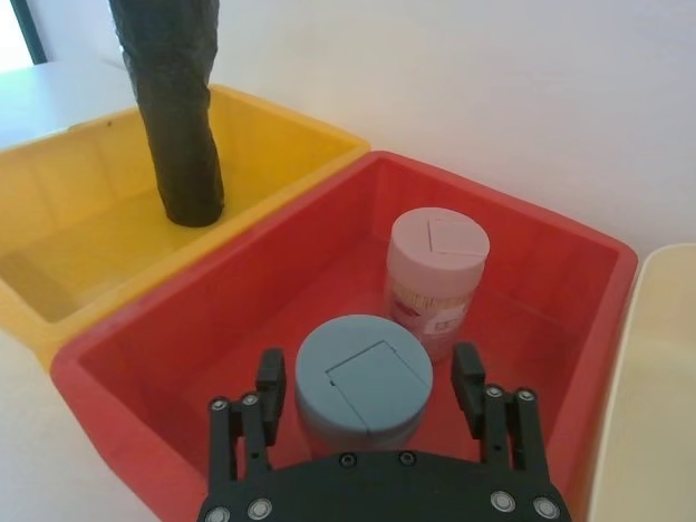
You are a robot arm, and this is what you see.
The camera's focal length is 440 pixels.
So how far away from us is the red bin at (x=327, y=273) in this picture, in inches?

Depth: 11.1 in.

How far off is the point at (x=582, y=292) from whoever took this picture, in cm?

That's 23.7 cm.

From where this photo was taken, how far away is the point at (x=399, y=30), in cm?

About 30.3 cm.

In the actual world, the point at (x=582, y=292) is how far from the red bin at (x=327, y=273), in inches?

The distance is about 5.8 in.

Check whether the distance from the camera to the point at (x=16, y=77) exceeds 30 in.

Nope

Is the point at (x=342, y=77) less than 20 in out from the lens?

Yep

